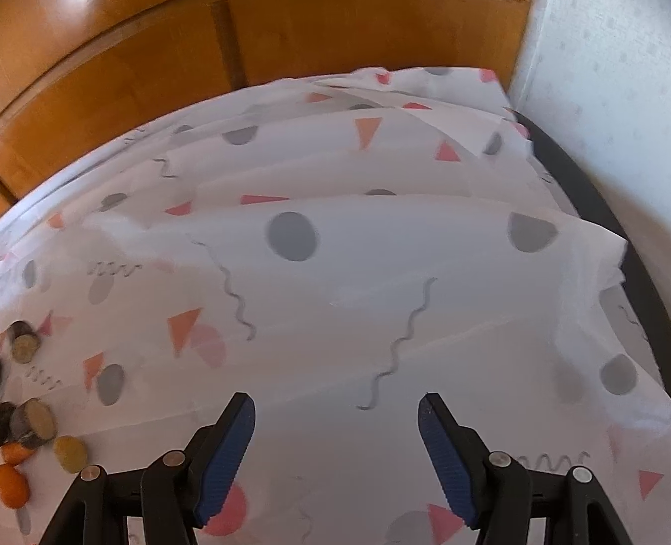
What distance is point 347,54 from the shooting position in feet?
0.96

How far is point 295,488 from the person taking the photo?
0.12 metres

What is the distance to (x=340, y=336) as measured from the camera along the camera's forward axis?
16.7cm

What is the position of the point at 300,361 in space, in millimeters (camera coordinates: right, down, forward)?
(-19, 48, 161)

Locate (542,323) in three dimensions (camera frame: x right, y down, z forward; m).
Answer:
(0.131, 0.028, 0.160)

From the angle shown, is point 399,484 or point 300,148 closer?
point 399,484

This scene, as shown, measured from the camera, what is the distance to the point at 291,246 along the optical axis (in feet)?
0.57

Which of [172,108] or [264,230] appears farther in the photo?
[172,108]

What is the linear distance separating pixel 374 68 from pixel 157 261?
11.03 inches

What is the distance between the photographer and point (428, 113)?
239 millimetres

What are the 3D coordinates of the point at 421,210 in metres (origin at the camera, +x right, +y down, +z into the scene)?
(0.045, -0.033, 0.155)

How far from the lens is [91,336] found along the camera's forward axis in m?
0.17

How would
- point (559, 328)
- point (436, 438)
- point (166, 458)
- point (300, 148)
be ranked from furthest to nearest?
point (300, 148)
point (559, 328)
point (436, 438)
point (166, 458)

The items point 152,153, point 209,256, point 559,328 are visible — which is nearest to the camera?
point 559,328

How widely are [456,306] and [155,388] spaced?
0.19m

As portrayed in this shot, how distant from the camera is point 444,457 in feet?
0.25

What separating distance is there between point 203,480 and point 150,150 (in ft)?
1.07

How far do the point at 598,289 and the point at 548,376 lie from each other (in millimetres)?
62

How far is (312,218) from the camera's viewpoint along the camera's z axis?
165 mm

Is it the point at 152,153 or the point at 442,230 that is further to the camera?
the point at 152,153

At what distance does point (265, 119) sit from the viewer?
27.7 centimetres

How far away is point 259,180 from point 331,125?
0.242 feet

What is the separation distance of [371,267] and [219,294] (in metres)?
0.10
